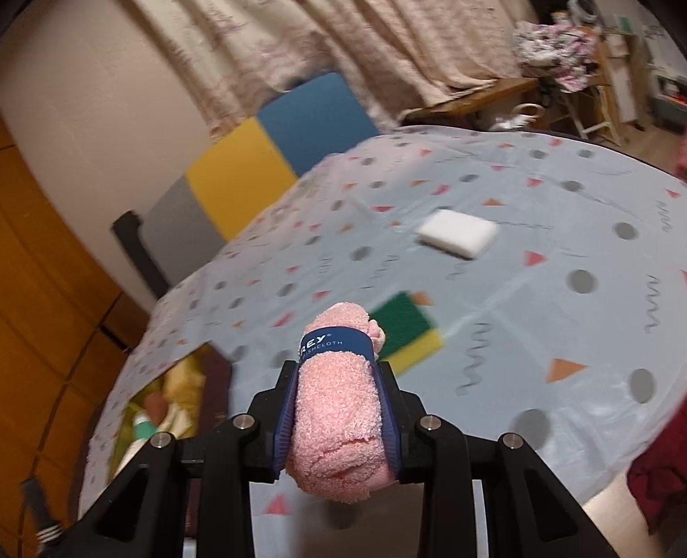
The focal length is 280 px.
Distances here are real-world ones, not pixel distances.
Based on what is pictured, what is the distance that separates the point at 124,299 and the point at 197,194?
91.9 centimetres

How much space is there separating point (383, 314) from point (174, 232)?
44.47 inches

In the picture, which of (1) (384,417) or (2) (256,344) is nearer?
(1) (384,417)

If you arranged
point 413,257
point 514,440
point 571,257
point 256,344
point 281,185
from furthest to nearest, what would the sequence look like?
point 281,185
point 256,344
point 413,257
point 571,257
point 514,440

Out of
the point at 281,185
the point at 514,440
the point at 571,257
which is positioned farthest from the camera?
the point at 281,185

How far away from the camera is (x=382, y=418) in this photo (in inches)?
3.35

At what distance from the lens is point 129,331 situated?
4.022ft

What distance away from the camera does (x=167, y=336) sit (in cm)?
64.6

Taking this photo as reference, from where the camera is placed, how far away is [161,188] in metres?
1.158

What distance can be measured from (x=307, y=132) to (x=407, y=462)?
1.096 meters

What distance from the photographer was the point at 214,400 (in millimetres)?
285

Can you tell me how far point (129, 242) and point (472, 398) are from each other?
152.1cm

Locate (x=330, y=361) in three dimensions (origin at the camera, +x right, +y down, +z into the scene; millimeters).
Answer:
(-5, 33, 108)

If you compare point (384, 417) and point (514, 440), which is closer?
point (514, 440)

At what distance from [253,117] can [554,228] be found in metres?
1.089

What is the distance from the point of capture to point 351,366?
0.348ft

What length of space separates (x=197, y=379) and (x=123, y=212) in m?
1.416

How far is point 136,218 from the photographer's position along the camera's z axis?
112.1cm

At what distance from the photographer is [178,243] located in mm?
1069

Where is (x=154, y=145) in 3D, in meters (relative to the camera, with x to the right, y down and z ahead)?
(-0.929, -0.688, 1.044)

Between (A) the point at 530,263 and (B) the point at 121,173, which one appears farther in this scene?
(B) the point at 121,173

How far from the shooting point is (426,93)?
895mm

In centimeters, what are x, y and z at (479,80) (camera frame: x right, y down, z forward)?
(60.0, -87.8, 88.6)
